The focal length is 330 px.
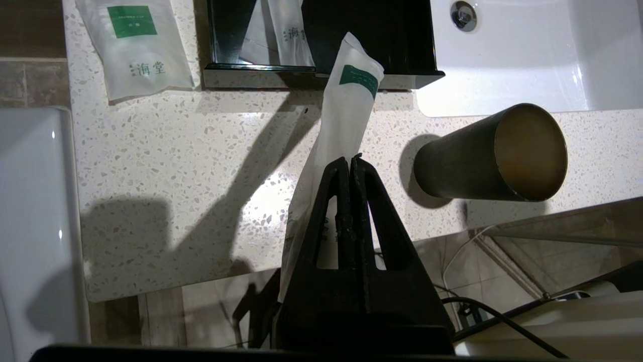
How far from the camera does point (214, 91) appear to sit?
0.946 ft

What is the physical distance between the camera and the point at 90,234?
25.0 centimetres

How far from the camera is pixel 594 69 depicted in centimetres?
60.3

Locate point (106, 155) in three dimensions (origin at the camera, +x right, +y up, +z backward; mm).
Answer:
(-171, 26, -257)

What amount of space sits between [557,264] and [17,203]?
202.0cm

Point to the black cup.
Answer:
[495,154]

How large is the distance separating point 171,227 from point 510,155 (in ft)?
0.99

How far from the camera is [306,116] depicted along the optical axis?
1.032ft

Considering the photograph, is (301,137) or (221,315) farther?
(221,315)

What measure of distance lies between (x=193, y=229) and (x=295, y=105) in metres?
0.14

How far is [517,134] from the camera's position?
0.930 ft

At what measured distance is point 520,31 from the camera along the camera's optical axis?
0.60 metres

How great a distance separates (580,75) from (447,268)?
1.01 meters

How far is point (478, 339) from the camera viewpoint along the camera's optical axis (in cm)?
38.0

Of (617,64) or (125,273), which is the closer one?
(125,273)

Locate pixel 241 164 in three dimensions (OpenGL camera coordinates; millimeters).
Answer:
(-72, 21, -291)

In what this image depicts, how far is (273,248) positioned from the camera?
29.5cm

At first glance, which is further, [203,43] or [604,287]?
[604,287]
